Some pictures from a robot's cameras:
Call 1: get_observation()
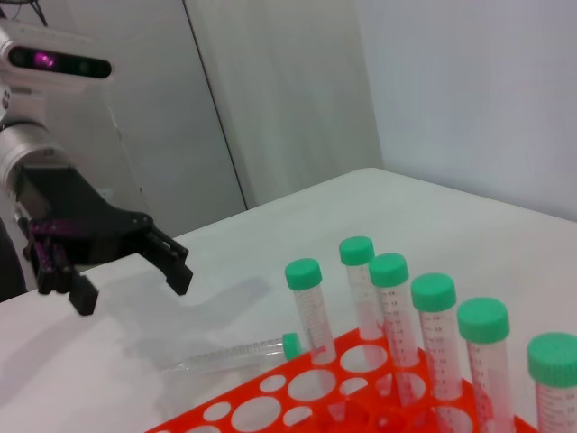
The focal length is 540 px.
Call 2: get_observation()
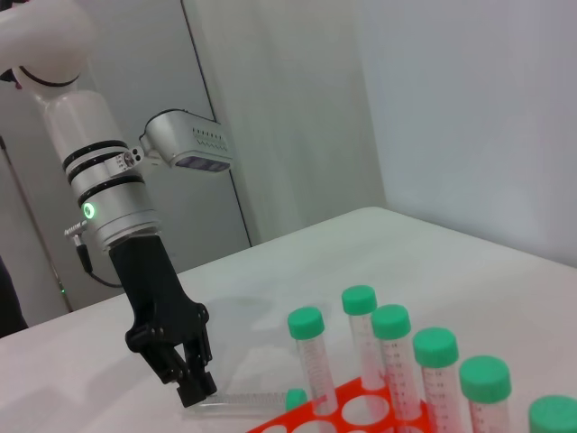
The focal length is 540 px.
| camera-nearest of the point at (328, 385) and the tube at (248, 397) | the point at (328, 385) |
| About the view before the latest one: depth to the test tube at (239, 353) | 0.47 m |
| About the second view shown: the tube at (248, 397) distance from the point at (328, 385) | 0.15 m |
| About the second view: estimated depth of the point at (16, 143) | 1.88 m |
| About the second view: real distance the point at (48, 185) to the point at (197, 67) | 0.66 m |
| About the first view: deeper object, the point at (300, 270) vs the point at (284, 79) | the point at (284, 79) |
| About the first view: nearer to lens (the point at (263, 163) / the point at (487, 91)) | the point at (487, 91) |
